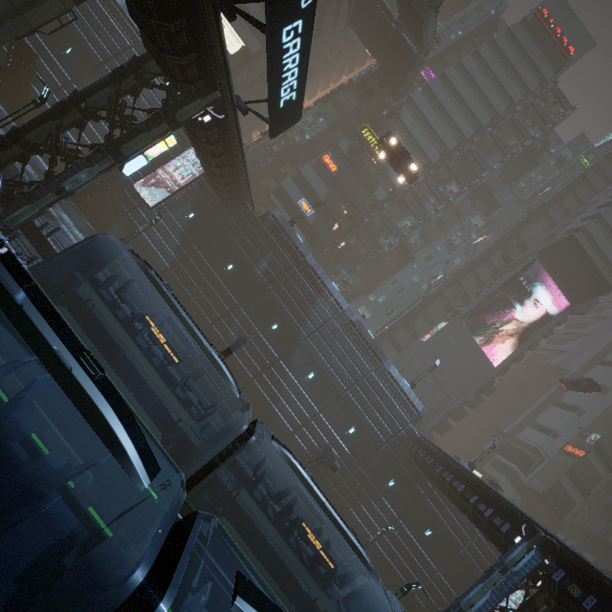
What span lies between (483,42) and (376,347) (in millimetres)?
49350

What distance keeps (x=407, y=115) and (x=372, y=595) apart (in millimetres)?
46810

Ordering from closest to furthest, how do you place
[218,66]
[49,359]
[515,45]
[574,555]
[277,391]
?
[49,359], [218,66], [574,555], [277,391], [515,45]

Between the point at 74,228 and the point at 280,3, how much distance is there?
20.9 metres

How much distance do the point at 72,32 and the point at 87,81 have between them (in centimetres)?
433

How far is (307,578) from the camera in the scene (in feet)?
32.2

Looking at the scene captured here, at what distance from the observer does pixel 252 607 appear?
4.19m

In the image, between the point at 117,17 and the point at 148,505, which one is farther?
the point at 117,17

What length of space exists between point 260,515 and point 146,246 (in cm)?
2386

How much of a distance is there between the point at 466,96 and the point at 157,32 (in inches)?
1738

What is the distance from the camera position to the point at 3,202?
51.2 feet

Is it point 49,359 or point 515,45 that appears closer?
point 49,359

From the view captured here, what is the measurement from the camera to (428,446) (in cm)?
2608

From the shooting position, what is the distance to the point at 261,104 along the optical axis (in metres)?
50.3

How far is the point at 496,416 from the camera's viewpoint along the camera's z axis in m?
61.8

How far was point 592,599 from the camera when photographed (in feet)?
40.2

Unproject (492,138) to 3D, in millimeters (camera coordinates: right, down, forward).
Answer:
(25888, -23240, 42375)

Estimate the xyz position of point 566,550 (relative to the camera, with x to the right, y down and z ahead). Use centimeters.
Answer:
(1225, 1149, 1439)

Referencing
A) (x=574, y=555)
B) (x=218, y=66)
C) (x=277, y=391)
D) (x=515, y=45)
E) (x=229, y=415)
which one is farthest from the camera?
(x=515, y=45)

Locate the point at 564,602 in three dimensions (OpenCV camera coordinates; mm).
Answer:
(11115, 12758, 13148)

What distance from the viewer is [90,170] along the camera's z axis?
1415 centimetres

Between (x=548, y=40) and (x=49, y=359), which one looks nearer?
(x=49, y=359)

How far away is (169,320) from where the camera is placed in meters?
11.9
